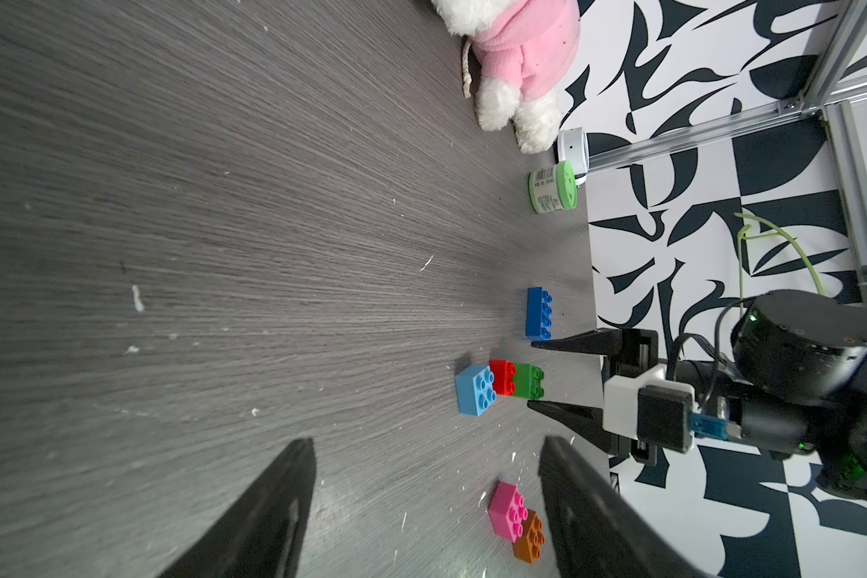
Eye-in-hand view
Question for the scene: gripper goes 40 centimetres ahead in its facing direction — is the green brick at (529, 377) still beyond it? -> No.
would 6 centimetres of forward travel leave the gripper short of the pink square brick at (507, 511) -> Yes.
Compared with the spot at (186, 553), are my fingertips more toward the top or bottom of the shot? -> Top.
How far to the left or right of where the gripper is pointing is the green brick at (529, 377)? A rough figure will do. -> Right 10 centimetres.
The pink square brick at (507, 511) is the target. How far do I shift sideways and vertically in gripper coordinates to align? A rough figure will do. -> Right 8 centimetres, down 23 centimetres.
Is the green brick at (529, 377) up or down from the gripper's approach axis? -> Down.
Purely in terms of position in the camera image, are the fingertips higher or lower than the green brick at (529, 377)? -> Lower.
